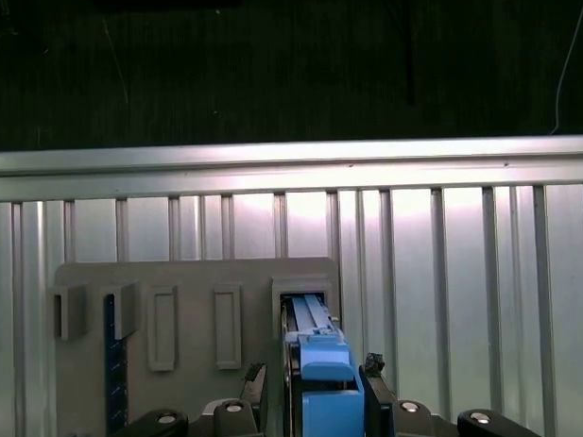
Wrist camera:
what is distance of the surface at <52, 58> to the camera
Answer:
1.059 m
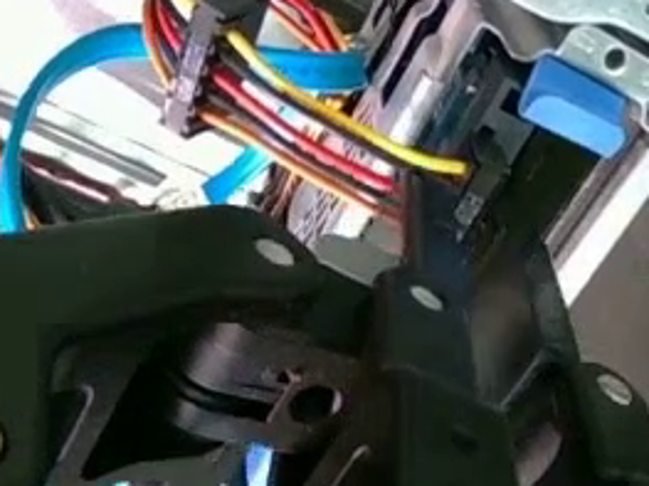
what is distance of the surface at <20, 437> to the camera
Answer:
0.072 m
